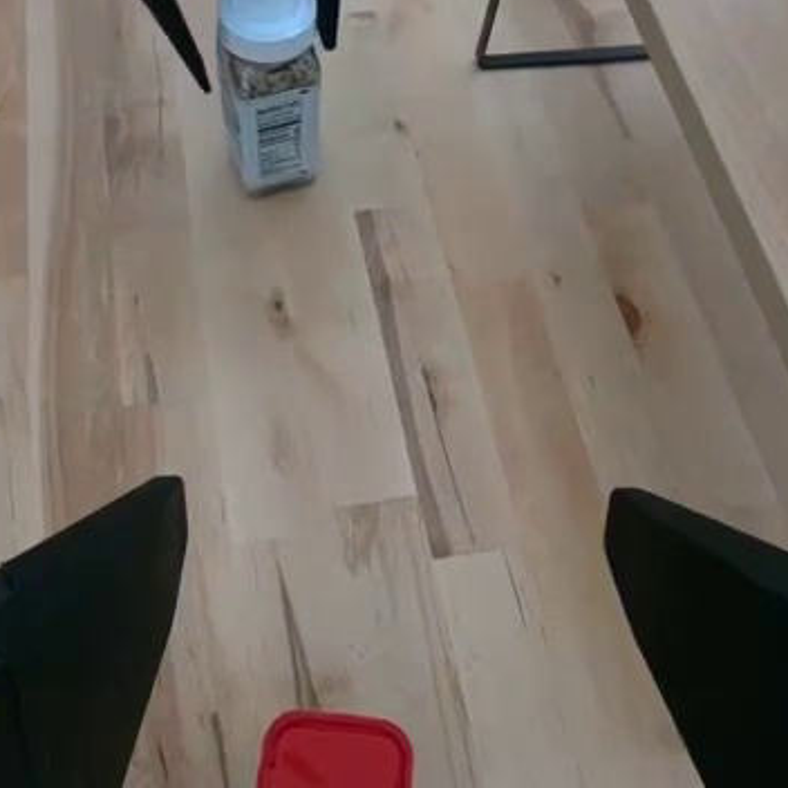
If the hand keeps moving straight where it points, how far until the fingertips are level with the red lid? Approximately 3.0 in.
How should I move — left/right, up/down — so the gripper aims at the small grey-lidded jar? About 1.7 in left and 2.5 in up.
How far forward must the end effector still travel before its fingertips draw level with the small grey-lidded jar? Close to 10.8 in.
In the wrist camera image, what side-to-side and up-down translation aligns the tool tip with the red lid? 0.4 in left and 5.1 in down should do it.
